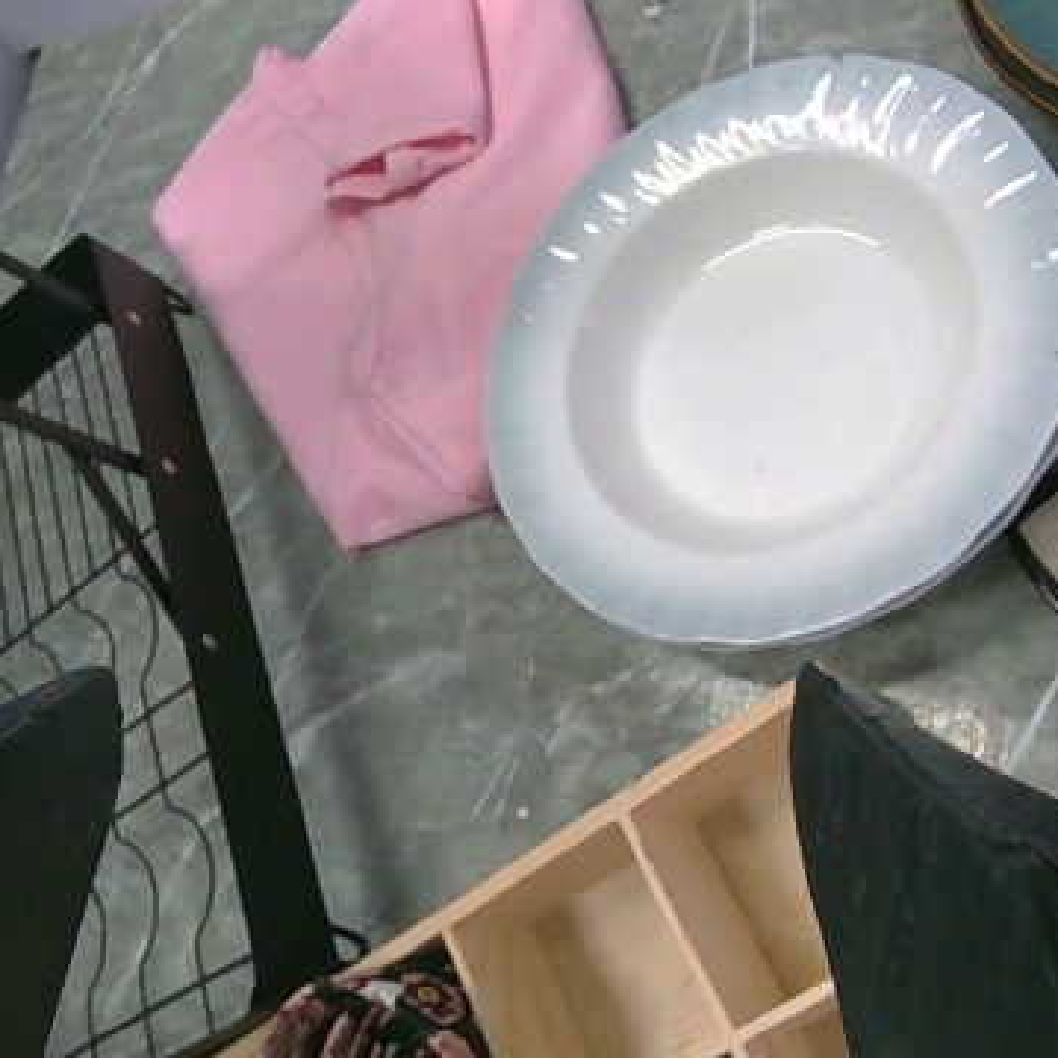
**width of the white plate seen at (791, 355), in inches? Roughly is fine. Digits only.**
8

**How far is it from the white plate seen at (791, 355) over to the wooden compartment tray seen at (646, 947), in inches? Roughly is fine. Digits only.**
8

